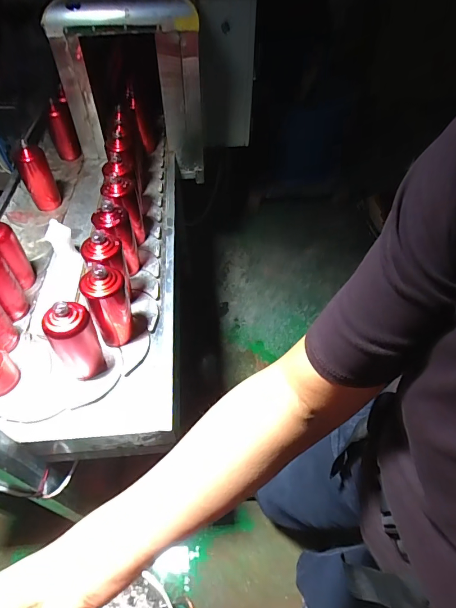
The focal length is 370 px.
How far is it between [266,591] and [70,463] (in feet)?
2.429

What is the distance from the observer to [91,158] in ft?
4.549

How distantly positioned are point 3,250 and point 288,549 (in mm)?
1149

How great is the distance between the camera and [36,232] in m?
1.118

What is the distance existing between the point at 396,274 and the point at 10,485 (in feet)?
2.449

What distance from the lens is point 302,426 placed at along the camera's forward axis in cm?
31.4

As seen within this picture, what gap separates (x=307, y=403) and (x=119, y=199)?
2.591ft

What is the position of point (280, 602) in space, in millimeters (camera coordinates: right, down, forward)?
(153, 869, 1086)

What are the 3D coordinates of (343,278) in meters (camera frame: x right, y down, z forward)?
(0.649, -0.141, 2.097)

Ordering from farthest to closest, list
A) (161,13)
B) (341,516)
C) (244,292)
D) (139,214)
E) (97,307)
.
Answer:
(244,292) → (161,13) → (139,214) → (97,307) → (341,516)

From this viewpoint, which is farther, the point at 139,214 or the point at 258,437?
the point at 139,214

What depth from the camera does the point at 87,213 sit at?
114.9 cm

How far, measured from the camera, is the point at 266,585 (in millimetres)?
1088

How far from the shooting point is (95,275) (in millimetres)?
695

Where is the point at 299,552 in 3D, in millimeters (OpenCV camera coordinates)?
(216, 757, 1135)

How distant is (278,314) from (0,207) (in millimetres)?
1231

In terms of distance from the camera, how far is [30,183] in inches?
45.49

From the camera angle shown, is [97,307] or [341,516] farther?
[97,307]

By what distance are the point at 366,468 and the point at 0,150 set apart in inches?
61.29

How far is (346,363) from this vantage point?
27.0cm

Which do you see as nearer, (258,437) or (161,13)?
(258,437)

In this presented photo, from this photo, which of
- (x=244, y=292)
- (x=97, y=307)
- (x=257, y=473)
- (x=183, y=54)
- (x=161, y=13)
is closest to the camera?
(x=257, y=473)

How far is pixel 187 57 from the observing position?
140.6 cm
